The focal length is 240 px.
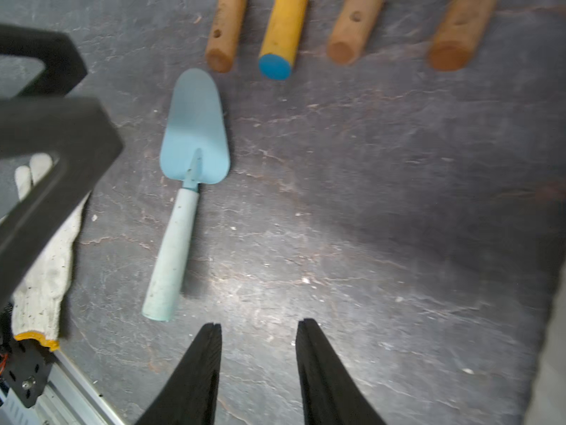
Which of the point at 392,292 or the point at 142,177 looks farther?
the point at 142,177

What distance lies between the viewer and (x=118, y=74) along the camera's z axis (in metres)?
0.239

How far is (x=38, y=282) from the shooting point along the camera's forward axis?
0.248 metres

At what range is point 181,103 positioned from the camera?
0.202 meters

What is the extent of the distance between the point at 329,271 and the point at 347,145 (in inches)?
3.52

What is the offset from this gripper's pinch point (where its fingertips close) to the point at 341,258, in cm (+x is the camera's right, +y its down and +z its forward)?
(5.2, -1.7, 8.8)

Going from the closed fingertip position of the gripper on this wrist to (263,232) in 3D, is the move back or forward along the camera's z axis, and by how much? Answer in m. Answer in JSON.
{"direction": "forward", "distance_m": 0.104}

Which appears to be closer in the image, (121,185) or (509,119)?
(509,119)

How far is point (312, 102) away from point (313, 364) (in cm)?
16.9

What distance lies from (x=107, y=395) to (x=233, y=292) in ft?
0.620

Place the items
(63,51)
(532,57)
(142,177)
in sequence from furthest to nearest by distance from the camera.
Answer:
(142,177)
(532,57)
(63,51)

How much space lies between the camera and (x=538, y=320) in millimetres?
158

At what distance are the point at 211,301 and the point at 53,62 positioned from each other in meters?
0.184

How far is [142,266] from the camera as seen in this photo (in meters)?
0.230

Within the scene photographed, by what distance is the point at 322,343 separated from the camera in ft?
0.279

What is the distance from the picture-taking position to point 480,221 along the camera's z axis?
6.49 inches

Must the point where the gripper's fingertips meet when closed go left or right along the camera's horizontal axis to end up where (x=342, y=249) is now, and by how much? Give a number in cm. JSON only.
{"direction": "right", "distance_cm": 5.3}

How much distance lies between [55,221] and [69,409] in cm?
33.4

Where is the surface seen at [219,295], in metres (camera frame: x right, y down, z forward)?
(-0.058, 0.068, 0.209)

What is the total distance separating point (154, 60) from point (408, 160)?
251 mm

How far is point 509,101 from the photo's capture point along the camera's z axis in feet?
0.529

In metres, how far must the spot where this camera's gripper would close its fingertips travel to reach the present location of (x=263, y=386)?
0.133

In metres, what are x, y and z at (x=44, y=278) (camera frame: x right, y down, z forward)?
(-0.274, 0.071, 0.247)

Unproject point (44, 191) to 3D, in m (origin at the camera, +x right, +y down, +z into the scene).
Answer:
(-0.065, -0.005, 0.058)

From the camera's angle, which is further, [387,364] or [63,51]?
[387,364]

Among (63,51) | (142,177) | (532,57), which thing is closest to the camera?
(63,51)

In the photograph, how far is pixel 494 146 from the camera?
163mm
